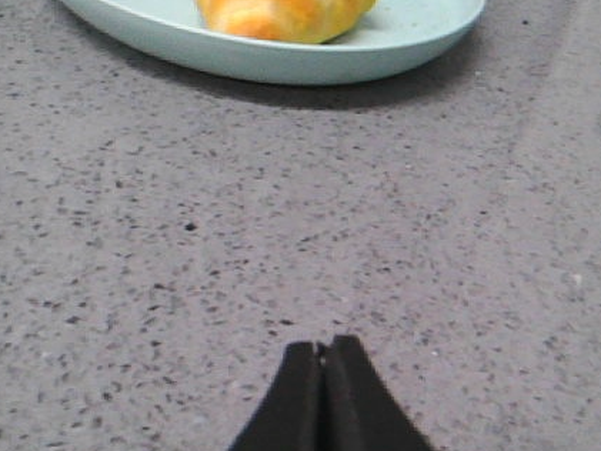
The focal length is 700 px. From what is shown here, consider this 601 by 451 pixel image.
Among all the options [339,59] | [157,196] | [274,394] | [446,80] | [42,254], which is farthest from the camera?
[446,80]

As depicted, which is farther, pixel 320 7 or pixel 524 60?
pixel 524 60

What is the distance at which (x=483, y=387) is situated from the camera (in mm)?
172

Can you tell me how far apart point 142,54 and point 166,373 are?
15.1 centimetres

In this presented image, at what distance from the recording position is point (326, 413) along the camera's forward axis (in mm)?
91

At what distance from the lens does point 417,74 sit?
292 millimetres

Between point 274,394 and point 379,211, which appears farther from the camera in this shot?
point 379,211

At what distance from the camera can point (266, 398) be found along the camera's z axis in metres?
0.094

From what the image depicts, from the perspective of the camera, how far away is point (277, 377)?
0.100 metres

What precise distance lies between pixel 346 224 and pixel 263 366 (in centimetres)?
6.0

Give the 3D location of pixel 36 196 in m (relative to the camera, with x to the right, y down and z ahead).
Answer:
(-0.074, -0.008, 0.201)

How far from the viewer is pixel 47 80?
24.7 centimetres

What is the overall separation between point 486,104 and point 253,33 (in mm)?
100

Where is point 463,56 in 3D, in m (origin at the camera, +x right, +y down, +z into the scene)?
(0.074, -0.077, 0.315)

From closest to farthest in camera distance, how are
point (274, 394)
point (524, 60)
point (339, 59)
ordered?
1. point (274, 394)
2. point (339, 59)
3. point (524, 60)

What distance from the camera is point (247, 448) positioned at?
82 millimetres

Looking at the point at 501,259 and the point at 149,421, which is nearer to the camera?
the point at 149,421

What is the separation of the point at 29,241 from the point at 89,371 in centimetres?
4.6

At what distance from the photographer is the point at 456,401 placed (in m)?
0.167

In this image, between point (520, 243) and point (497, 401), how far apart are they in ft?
0.211

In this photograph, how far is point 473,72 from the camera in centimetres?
30.4

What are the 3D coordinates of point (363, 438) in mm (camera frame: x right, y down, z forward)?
(7, 25, 83)
